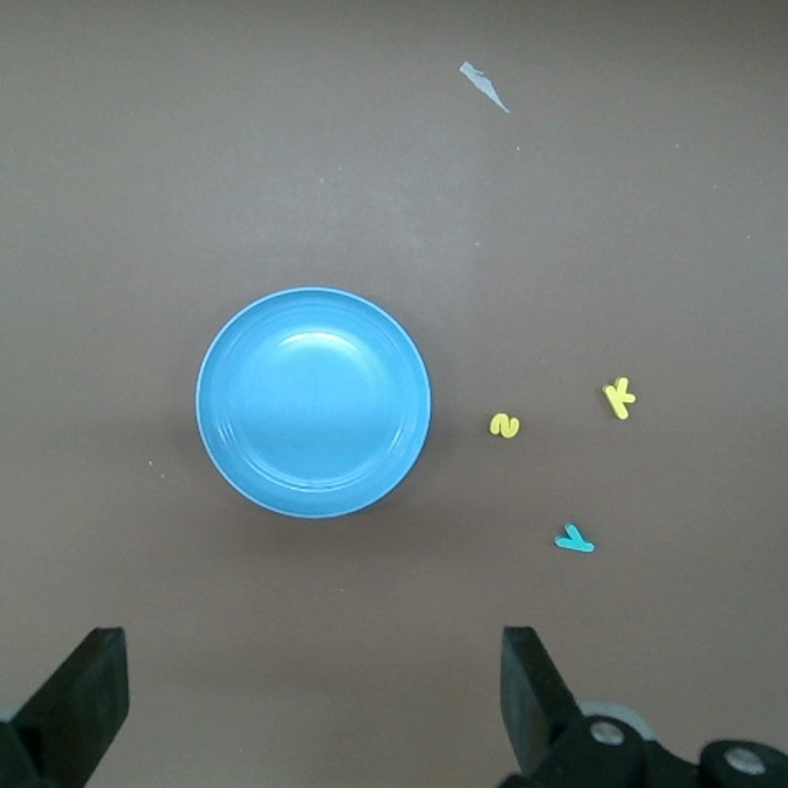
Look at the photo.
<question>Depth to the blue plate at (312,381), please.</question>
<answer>It's 555 mm away.</answer>
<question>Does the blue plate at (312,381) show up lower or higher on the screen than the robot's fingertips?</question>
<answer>In the frame, the blue plate at (312,381) appears higher than the robot's fingertips.</answer>
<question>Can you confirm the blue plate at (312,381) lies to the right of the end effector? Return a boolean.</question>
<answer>false</answer>
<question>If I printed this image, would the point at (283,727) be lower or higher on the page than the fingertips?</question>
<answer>In the image, the point at (283,727) appears lower than the fingertips.</answer>
